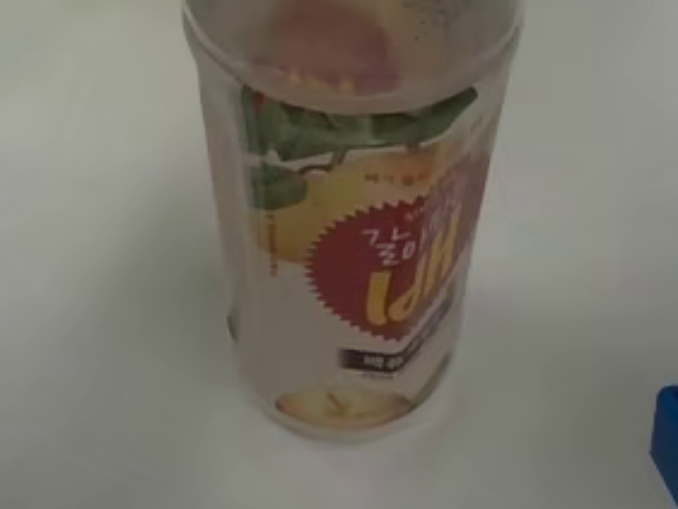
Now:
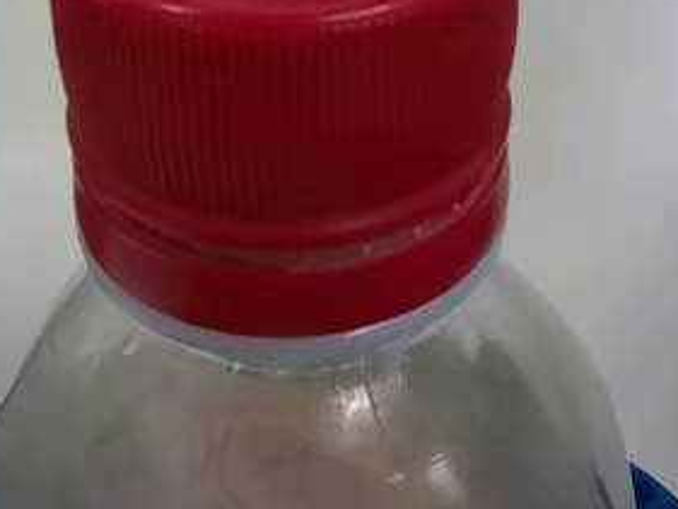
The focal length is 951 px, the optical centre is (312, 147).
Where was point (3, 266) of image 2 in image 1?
out of view
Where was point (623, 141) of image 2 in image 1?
[606, 59]
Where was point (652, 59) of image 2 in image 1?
out of view
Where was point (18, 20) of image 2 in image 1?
out of view
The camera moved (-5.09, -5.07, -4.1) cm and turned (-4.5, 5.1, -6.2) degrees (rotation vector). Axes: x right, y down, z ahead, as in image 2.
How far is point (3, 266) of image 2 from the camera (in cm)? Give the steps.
Match in image 1: out of view, so can't triangulate
Depth ≈ 35.3 cm
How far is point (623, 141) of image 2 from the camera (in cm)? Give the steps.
Match in image 1: (606, 59)
Lens distortion: small
Corrected for the turn = (606, 59) rotated by (4.5, -5.1, 6.2) degrees = (529, 13)
Disparity in y = 13 − 141 = -128 px
Pixels from centre = 13 − 147 = -134 px
Depth = (focal length × move down − pixels from centre × move ahead) / disparity = (951 × (-5.07) − (-134) × (-4.1)) / (-128) = (-4821.57 − 549.4) / (-128) = -5370.97 / (-128) = 42.0 cm
